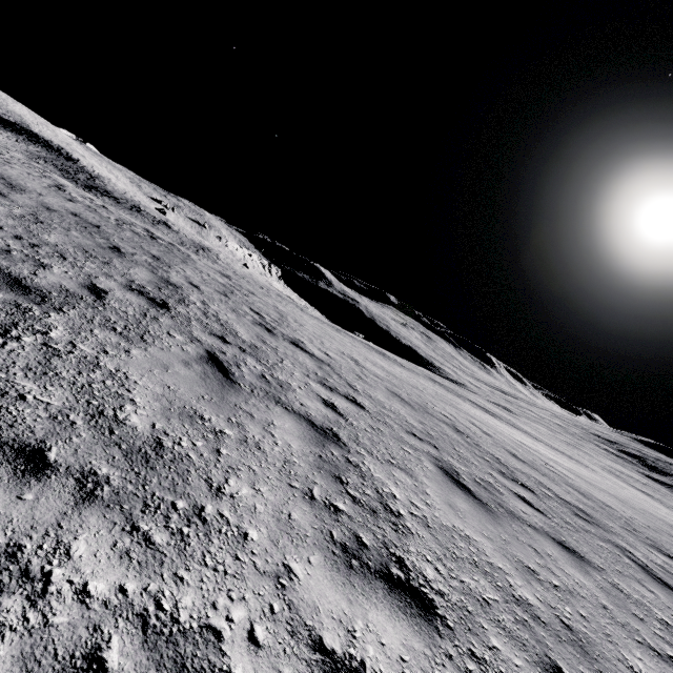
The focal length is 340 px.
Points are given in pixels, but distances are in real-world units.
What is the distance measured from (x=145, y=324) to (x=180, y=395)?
1951mm

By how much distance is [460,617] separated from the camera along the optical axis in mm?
2619

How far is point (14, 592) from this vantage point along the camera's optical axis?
55.9 inches

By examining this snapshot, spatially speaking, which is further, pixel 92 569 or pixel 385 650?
pixel 385 650

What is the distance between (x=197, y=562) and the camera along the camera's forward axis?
77.5 inches

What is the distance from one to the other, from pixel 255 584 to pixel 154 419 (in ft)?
5.55

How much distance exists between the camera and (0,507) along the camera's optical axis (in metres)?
1.71

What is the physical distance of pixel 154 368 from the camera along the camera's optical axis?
3861 mm

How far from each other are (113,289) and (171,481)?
14.7 ft

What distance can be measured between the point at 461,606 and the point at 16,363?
418 cm

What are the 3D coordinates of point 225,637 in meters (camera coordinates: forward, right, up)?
(1.66, -0.55, -1.49)

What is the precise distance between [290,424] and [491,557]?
270cm

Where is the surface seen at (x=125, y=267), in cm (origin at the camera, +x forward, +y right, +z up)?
(735, -461, 150)

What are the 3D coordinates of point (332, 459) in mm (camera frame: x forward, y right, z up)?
(3986, -44, -1451)

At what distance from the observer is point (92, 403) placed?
280cm

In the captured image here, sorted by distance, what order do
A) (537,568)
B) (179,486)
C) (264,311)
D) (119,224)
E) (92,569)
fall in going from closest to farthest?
(92,569), (179,486), (537,568), (264,311), (119,224)

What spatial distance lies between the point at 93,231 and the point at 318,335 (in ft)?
23.9

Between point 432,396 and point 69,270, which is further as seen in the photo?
point 432,396

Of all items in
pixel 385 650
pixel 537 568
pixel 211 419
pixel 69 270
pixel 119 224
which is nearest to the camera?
pixel 385 650

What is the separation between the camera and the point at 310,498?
3068mm

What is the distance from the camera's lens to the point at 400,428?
21.5 ft

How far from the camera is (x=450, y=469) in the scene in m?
5.77
